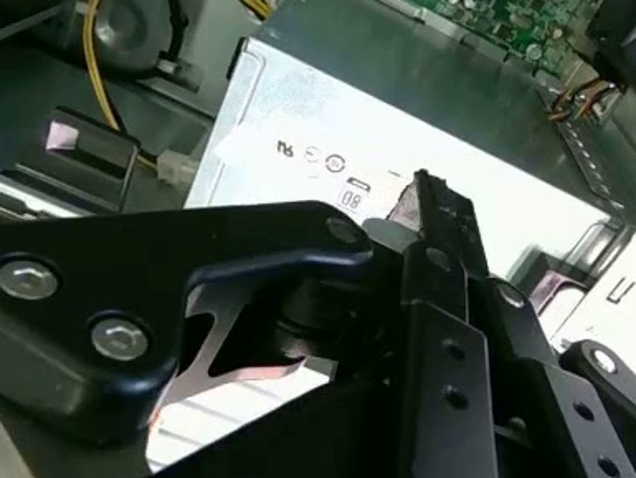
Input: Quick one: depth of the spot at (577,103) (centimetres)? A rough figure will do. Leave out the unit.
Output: 27
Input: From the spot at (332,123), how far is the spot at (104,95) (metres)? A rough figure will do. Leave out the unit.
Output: 0.14
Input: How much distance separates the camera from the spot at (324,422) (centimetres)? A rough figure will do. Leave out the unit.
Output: 8
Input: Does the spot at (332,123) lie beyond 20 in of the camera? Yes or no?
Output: no
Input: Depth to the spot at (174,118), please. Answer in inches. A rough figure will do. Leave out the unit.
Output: 14
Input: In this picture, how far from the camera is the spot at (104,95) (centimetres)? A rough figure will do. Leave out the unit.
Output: 31
